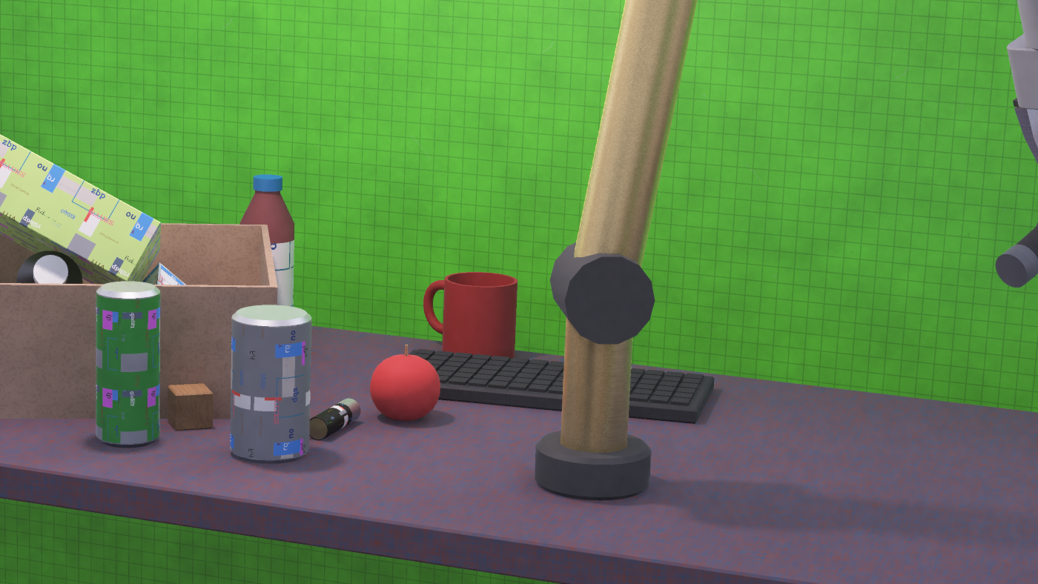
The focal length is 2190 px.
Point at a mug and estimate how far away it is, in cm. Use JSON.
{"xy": [475, 313], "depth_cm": 216.2}
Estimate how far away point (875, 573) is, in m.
1.61
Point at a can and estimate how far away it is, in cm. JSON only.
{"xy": [270, 384], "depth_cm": 179.6}
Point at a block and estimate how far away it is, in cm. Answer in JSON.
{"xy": [190, 407], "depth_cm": 189.7}
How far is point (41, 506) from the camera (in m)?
2.70
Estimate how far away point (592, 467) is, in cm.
174.2
